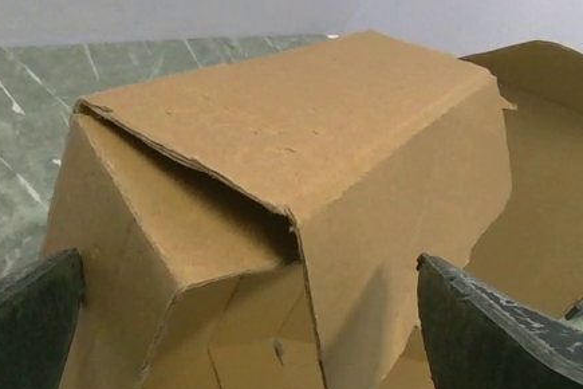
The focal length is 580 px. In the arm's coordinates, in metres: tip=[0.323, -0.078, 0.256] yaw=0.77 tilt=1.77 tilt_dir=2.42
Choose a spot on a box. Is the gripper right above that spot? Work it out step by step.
Box: pixel (307, 152)
Going straight down, the gripper lands at: (246, 263)
Gap right in the picture ≈ 0.007 m
Gap up in the picture ≈ 0.025 m
Picture right, in the arm's axes = (cos(yaw), sin(yaw)) = (cos(0.77), sin(0.77)) = (0.718, 0.696)
Picture up, in the arm's axes = (-sin(yaw), cos(yaw)) = (-0.696, 0.718)
Move = gap right · picture right + gap up · picture up = 0.007 · (0.718, 0.696) + 0.025 · (-0.696, 0.718) = (-0.012, 0.023) m
Target = tip + move = (0.323, -0.078) + (-0.012, 0.023) = (0.311, -0.055) m
Length of the move = √((-0.012)² + 0.023²) = 0.026 m
Lined up (within 0.02 m)? 0.026 ≥ 0.02, so no
